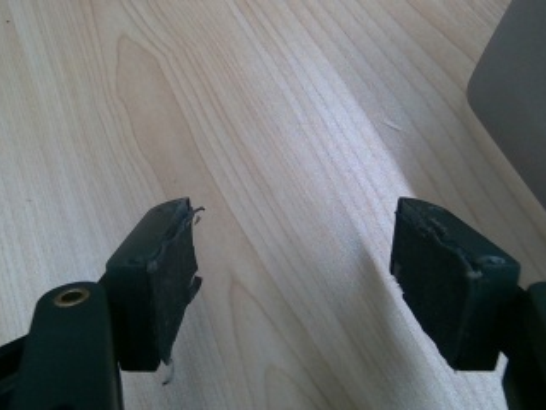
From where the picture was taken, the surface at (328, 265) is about 13 cm away.
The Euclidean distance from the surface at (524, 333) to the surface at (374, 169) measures 8 cm.
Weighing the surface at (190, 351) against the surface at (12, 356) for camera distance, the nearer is the surface at (12, 356).
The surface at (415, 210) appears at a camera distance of 9 cm.
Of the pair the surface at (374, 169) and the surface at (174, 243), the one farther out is the surface at (374, 169).
